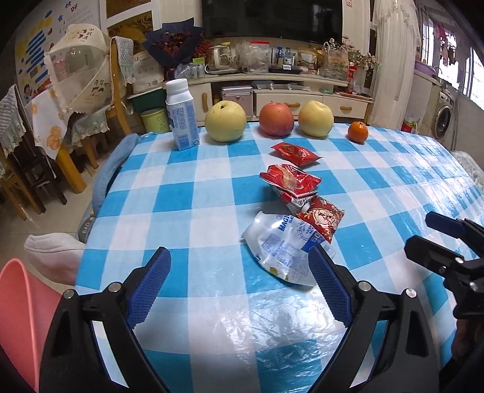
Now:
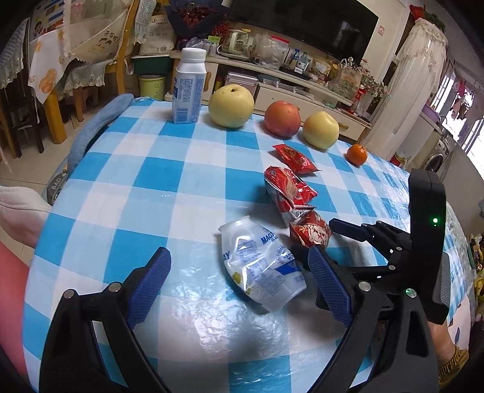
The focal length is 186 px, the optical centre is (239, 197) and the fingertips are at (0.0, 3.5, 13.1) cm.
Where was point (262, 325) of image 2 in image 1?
[285, 312]
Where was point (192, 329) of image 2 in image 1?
[219, 324]
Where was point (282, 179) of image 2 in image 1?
[278, 174]
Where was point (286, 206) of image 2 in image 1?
[287, 197]
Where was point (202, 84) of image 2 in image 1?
[194, 109]
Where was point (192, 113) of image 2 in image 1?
[192, 137]
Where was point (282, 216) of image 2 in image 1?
[288, 208]
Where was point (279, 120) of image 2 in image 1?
[271, 122]
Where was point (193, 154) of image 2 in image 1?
[200, 173]
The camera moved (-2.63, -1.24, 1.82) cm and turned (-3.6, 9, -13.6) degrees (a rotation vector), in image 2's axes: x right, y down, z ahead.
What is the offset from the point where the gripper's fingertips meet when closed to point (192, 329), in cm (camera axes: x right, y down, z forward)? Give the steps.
Match in image 1: (219, 324)
Lens distortion: large, but it has little effect on this depth
With the camera's turn undone = (219, 324) rotated by (3.6, -9, 13.6) degrees = (162, 301)
Shift in x = 162 − 192 = -30 px
Pixels from centre = 162 − 239 = -77 px
Depth = (focal length × move right − pixels from centre × move ahead) / shift = (186 × (-2.63) − (-77) × 1.82) / (-30) = (-489.18 − (-140.14)) / (-30) = -349.04 / (-30) = 11.6 cm
Right of the camera ≈ -3.7 cm
Down from the camera ≈ 10.5 cm
Offset = (right, down, depth) − fingertips = (-3.7, 10.5, 11.6) − (0.0, 3.5, 13.1) = (-3.7, 7.0, -1.5) cm
If I closed now, would that point be between the fingertips? no
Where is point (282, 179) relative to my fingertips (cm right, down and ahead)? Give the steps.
Match in image 1: (278, 174)
Lens distortion: small
With the camera's turn undone = (278, 174) rotated by (3.6, -9, 13.6) degrees = (254, 169)
Shift in x = 254 − 282 = -28 px
Pixels from centre = 254 − 239 = 15 px
Depth = (focal length × move right − pixels from centre × move ahead) / shift = (186 × (-2.63) − 15 × 1.82) / (-28) = (-489.18 − 27.3) / (-28) = -516.48 / (-28) = 18.4 cm
Right of the camera = (x − centre x) × depth / focal length = (282 − 239) × 18.4 / 186 = 4.3 cm
Down from the camera = (y − centre y) × depth / focal length = (179 − 197) × 18.4 / 186 = -1.8 cm
Offset = (right, down, depth) − fingertips = (4.3, -1.8, 18.4) − (0.0, 3.5, 13.1) = (4.3, -5.3, 5.3) cm
If I closed now, would that point be between the fingertips? no
